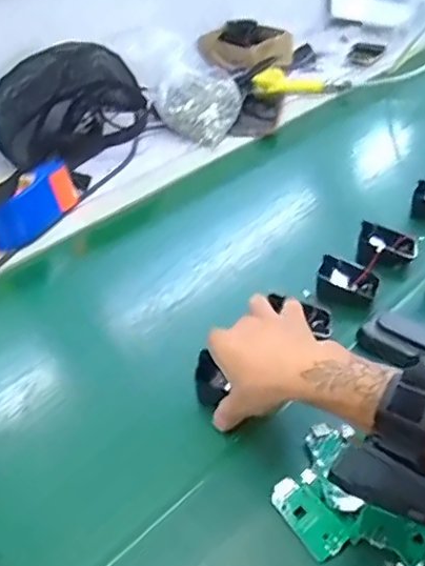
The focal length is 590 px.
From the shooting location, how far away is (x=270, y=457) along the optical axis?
51.4cm

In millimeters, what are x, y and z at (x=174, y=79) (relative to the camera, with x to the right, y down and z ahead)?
(-65, -347, 1010)

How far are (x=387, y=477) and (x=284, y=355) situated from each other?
10.7 centimetres

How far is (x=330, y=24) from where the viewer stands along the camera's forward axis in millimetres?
1410

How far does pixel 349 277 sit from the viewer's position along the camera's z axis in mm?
665

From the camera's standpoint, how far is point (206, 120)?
0.976 meters

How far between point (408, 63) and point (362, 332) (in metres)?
0.867

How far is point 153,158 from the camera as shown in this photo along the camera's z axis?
97.6 cm

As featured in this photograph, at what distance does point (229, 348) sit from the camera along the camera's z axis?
485mm

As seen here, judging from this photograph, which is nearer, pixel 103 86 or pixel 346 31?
pixel 103 86

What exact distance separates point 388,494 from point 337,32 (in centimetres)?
126.5

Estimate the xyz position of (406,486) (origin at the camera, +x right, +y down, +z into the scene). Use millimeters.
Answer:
(124, 130, 379)

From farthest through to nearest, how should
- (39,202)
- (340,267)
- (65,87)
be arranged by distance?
(65,87) > (39,202) > (340,267)

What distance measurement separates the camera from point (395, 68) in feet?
3.765

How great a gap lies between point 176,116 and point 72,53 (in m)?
0.193

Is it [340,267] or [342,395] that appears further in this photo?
[340,267]

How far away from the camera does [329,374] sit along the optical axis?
40.9cm

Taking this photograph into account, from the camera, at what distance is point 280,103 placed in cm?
112.0

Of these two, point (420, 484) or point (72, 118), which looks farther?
point (72, 118)

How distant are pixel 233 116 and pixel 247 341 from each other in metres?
0.623

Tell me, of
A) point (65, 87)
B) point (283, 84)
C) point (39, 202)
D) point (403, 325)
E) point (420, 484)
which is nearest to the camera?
point (420, 484)

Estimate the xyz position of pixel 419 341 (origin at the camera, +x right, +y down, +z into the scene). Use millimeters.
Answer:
(196, 55, 562)
